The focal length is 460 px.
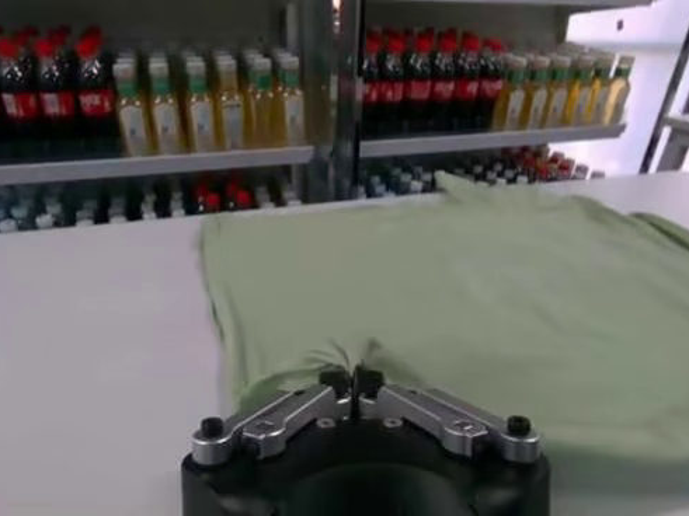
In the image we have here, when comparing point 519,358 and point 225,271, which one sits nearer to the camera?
point 519,358

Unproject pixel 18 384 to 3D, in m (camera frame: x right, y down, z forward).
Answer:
(-0.236, 0.092, 0.320)

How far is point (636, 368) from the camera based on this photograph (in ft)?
1.202

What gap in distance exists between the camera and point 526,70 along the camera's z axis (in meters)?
1.285

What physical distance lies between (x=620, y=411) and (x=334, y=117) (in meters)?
0.841

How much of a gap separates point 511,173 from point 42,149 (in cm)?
124.5

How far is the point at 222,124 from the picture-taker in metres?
1.044

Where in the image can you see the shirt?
(504, 296)

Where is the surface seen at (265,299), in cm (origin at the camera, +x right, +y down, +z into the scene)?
(-7.3, 3.8, 42.7)

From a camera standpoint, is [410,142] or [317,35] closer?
[317,35]

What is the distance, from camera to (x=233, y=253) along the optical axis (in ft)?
1.634

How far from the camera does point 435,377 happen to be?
0.344 meters

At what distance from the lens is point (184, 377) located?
1.104 ft

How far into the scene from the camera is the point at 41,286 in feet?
1.399

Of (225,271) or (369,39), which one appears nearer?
(225,271)

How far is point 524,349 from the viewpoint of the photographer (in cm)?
37.9

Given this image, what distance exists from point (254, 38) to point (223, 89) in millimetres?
338

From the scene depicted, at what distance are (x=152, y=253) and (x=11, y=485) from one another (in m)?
0.276
